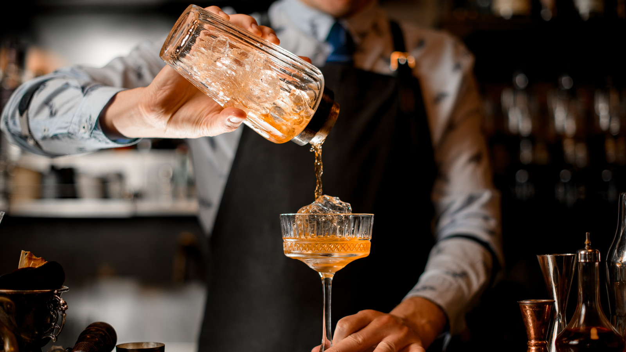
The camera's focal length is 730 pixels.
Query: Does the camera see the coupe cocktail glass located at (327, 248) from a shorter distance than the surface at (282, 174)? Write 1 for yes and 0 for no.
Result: 1
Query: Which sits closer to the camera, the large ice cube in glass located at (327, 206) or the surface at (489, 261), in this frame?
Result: The large ice cube in glass located at (327, 206)
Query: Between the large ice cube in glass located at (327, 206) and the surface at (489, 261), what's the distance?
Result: Roughly 38.0 centimeters
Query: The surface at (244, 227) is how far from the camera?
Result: Roughly 119.3 centimeters
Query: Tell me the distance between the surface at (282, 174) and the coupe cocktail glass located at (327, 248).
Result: Roughly 40.5 centimeters
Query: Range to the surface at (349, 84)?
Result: Roughly 120.3 centimeters
